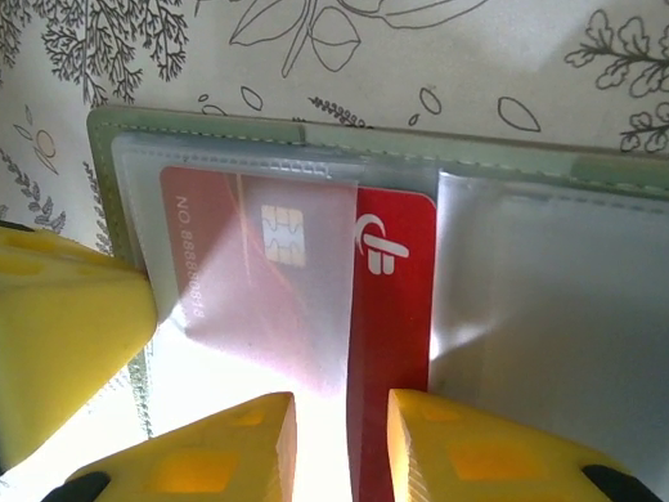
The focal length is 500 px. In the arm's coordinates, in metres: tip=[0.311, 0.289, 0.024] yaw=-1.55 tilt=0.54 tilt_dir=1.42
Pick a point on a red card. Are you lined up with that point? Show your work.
Red card: pixel (396, 303)
Spot straight below the gripper: (360, 393)
Error right in the picture ≈ 0.007 m
Error up in the picture ≈ 0.023 m
Picture right, in the arm's axes = (cos(yaw), sin(yaw)) = (cos(-1.55), sin(-1.55)) = (0.021, -1.000)
Picture up, in the arm's axes = (-sin(yaw), cos(yaw)) = (1.000, 0.021)
Move = error right × picture right + error up × picture up = 0.007 × (0.021, -1.000) + 0.023 × (1.000, 0.021) = (0.023, -0.007) m
Goal = tip + move = (0.311, 0.289) + (0.023, -0.007) = (0.334, 0.282) m
Distance to move = √(0.023² + (-0.007)²) = 0.024 m
Lined up (within 0.02 m)? 0.024 ≥ 0.02, so no
